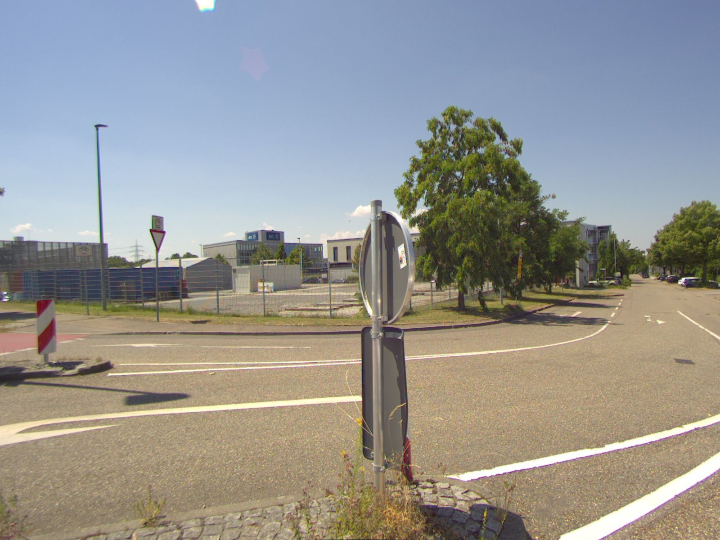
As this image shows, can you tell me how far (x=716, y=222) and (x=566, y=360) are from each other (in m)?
67.9

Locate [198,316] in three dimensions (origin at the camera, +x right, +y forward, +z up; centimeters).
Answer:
(-525, 1444, -144)

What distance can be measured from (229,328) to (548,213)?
24.9 metres

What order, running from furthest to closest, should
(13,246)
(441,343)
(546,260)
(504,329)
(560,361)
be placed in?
(13,246) > (546,260) > (504,329) > (441,343) > (560,361)

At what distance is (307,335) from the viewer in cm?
1118

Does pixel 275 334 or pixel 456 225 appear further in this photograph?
pixel 456 225

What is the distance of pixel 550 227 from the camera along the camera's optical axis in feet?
109

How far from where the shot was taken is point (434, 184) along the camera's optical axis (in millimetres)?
22652

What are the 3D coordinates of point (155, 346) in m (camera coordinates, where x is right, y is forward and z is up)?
(-4.09, 8.86, -1.46)

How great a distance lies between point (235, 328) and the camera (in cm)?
1236

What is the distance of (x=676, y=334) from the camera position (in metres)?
13.3

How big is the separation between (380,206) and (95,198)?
65.3ft

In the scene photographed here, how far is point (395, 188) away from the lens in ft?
64.4

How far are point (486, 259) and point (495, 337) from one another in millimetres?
8985

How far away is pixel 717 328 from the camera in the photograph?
49.4 ft

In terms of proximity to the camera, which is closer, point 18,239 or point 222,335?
point 222,335

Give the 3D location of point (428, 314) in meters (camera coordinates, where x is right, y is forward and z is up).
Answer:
(2.51, 16.20, -1.58)

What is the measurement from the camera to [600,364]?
7.93 m

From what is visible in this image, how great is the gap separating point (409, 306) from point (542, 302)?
1091 cm

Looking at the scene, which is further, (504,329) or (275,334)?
(504,329)

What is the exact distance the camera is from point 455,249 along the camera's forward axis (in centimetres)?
1812

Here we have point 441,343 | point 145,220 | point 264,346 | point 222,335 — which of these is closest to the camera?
point 264,346

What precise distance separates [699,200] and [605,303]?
46.0 metres
